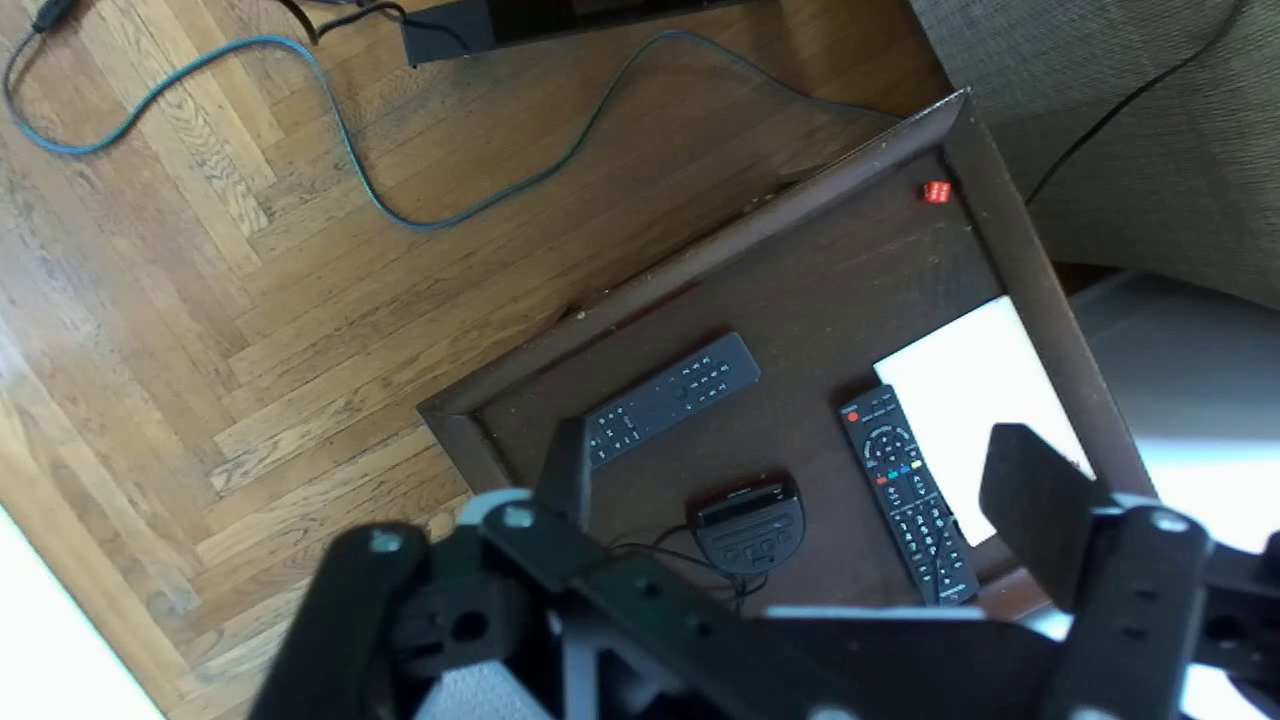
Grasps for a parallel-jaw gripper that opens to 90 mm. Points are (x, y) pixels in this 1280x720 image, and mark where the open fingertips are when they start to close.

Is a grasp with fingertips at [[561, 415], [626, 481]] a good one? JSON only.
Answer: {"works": false, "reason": "slips"}

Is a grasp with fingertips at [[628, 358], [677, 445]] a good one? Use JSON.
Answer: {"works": true}

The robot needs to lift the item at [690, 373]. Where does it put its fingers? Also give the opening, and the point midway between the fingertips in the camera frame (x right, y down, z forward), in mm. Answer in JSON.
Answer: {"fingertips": [[648, 361], [687, 424]], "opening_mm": 65, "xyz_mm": [19, 26, 626]}

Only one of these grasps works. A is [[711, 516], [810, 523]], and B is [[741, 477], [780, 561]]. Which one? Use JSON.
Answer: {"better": "B", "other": "finger_hits_object"}

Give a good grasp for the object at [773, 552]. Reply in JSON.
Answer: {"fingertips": [[777, 461], [803, 552]]}

